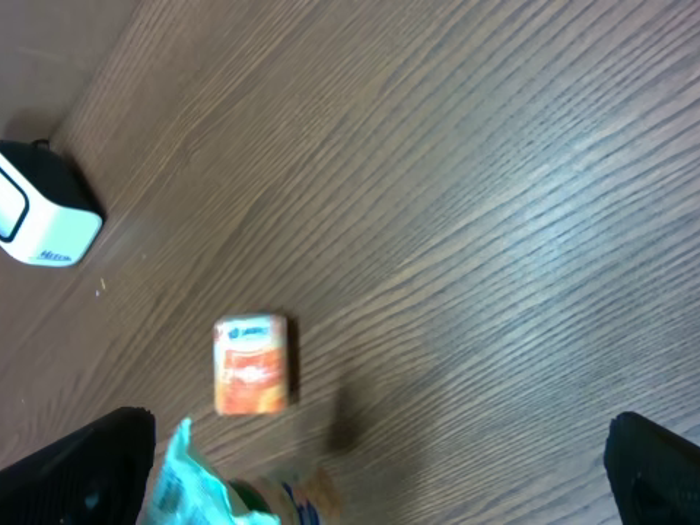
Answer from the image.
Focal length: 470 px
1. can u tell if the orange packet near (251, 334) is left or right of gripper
Left.
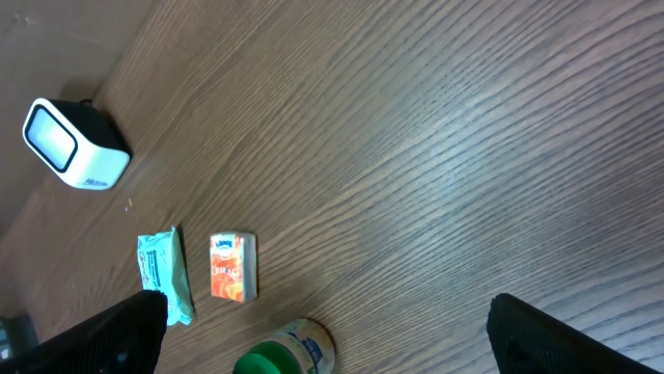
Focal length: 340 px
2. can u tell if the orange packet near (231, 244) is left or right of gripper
Left.
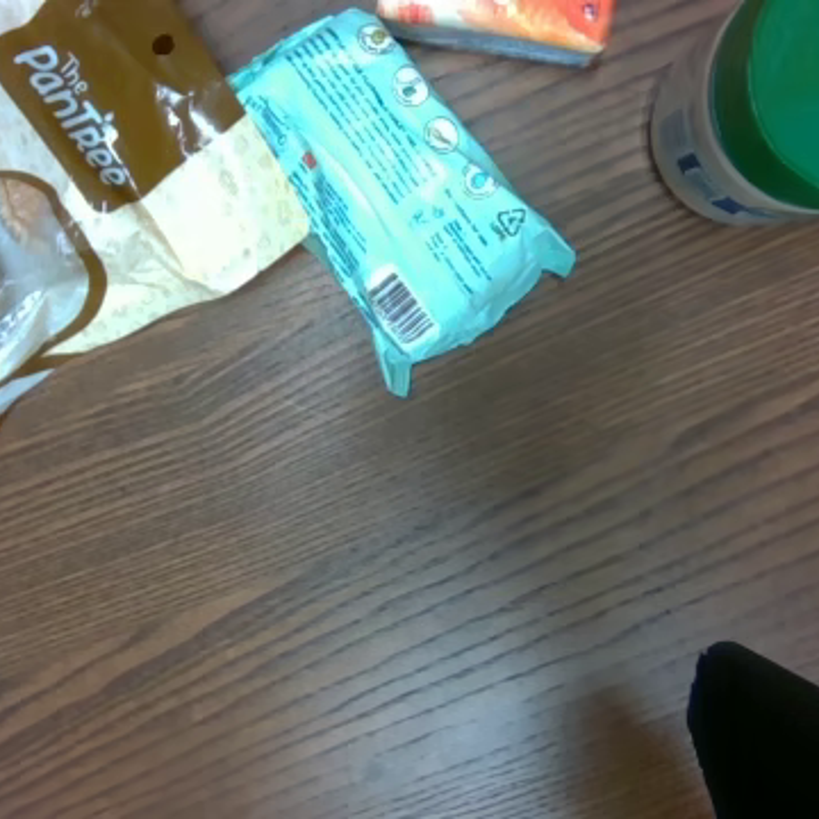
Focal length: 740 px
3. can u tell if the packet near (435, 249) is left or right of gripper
Right.
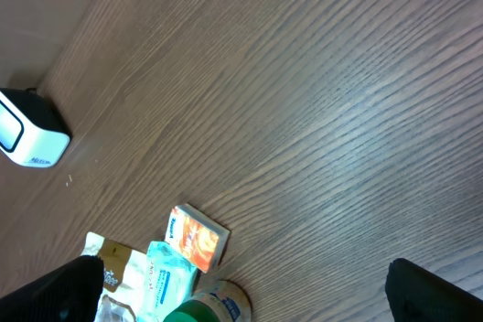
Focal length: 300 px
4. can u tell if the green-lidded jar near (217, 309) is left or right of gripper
Left.
